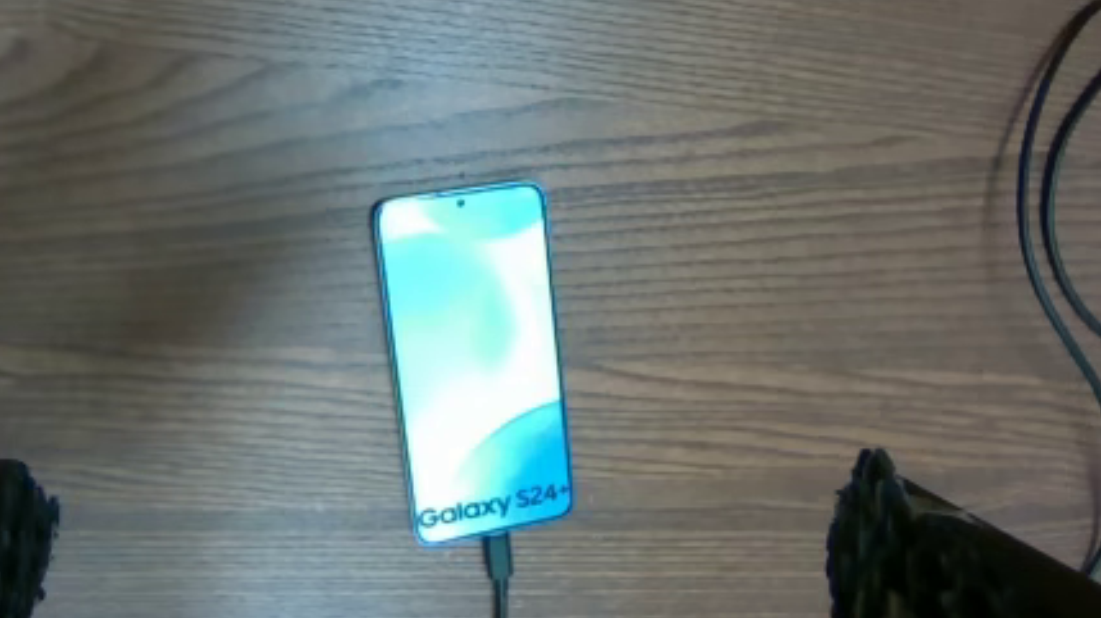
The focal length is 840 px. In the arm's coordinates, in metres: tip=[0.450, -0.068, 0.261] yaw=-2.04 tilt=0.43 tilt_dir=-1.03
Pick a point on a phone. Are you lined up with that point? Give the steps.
Phone: at (463, 252)
Spot straight below the gripper: (296, 235)
Error right in the image: about 0.070 m
Error up in the image: about -0.007 m
Image right, in the arm's axes = (cos(yaw), sin(yaw)) = (cos(-2.04), sin(-2.04)) = (-0.452, -0.892)
Image up, in the arm's axes = (-sin(yaw), cos(yaw)) = (0.892, -0.452)
Move = error right * image right + error up * image up = 0.070 * (-0.452, -0.892) + (-0.007) * (0.892, -0.452) = (-0.038, -0.059) m
Target = tip + move = (0.450, -0.068) + (-0.038, -0.059) = (0.412, -0.127) m
Length of the move = sqrt((-0.038)^2 + (-0.059)^2) = 0.070 m
Lined up (within 0.02 m)? 0.070 >= 0.02, so no
